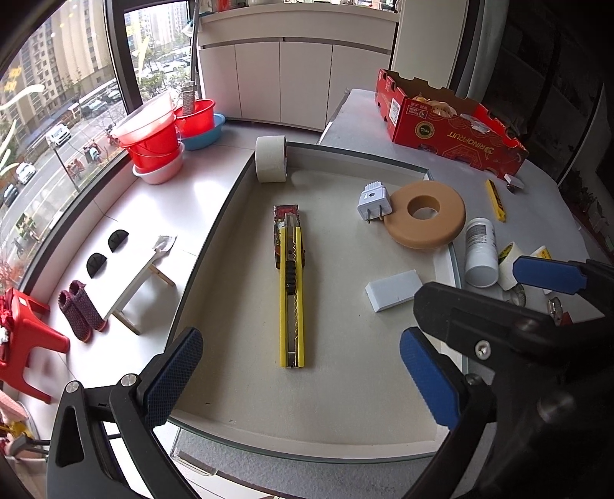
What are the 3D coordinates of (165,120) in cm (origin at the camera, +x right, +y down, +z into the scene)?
(-65.2, -67.7, 84.1)

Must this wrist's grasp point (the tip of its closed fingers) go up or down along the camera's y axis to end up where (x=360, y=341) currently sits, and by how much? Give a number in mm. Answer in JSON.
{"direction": "down", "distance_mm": 25}

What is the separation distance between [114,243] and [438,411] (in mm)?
876

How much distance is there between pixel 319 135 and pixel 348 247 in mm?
1327

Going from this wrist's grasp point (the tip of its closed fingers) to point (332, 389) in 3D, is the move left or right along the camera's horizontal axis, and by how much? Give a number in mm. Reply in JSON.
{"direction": "right", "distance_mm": 22}

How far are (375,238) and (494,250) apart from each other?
130 mm

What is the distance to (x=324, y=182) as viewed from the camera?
258 millimetres

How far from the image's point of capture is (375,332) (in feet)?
0.56

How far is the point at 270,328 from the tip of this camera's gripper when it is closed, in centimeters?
4.7

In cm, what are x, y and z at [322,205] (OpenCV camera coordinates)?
(2.1, -5.8, 23.8)

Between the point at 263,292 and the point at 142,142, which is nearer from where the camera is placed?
the point at 263,292

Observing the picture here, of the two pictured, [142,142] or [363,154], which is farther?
[142,142]

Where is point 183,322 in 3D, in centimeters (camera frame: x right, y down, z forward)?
(-8.0, 4.1, 14.2)

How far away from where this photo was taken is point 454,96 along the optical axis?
1.268ft

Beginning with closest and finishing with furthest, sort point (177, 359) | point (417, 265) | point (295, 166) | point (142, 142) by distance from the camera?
point (177, 359), point (417, 265), point (295, 166), point (142, 142)

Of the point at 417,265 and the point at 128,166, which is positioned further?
the point at 128,166

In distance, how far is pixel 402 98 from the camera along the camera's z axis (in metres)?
0.27

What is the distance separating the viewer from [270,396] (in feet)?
0.47

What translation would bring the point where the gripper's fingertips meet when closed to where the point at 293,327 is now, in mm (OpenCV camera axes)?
(-6, 13, 37)

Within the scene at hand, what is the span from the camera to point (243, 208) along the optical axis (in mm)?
227

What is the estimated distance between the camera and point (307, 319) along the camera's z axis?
6.89 inches

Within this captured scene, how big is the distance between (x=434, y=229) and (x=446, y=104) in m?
0.40

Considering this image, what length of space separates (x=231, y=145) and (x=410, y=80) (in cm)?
112.2

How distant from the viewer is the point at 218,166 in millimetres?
1139

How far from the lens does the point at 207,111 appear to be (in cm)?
108.7

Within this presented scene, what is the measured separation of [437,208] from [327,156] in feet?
0.45

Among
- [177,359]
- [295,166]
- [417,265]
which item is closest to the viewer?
[177,359]
